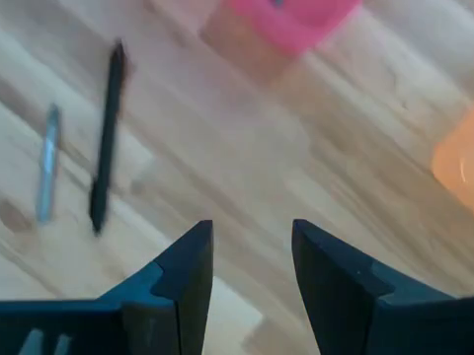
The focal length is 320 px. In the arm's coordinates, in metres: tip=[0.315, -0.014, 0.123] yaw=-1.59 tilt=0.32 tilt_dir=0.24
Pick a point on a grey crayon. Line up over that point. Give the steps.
Grey crayon: pixel (49, 146)
Where the gripper would land: (256, 193)
Error right in the image ~ -0.158 m
Error up in the image ~ 0.035 m
Image right, in the arm's axes = (cos(yaw), sin(yaw)) = (cos(-1.59), sin(-1.59)) = (-0.019, -1.000)
Image up, in the arm's axes = (-sin(yaw), cos(yaw)) = (1.000, -0.019)
Move = error right * image right + error up * image up = -0.158 * (-0.019, -1.000) + 0.035 * (1.000, -0.019) = (0.038, 0.157) m
New position = tip + move = (0.315, -0.014) + (0.038, 0.157) = (0.353, 0.143) m
Length of the move = sqrt(0.038**2 + 0.157**2) = 0.162 m
Already lined up (within 0.02 m)? 0.162 >= 0.02, so no
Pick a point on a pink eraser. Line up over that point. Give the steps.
Pink eraser: pixel (293, 23)
Where the gripper would land: (256, 193)
Error right in the image ~ 0.027 m
Error up in the image ~ 0.127 m
Image right, in the arm's axes = (cos(yaw), sin(yaw)) = (cos(-1.59), sin(-1.59)) = (-0.019, -1.000)
Image up, in the arm's axes = (-sin(yaw), cos(yaw)) = (1.000, -0.019)
Move = error right * image right + error up * image up = 0.027 * (-0.019, -1.000) + 0.127 * (1.000, -0.019) = (0.126, -0.029) m
New position = tip + move = (0.315, -0.014) + (0.126, -0.029) = (0.441, -0.043) m
Length of the move = sqrt(0.126**2 + (-0.029)**2) = 0.129 m
Already lined up (within 0.02 m)? 0.129 >= 0.02, so no
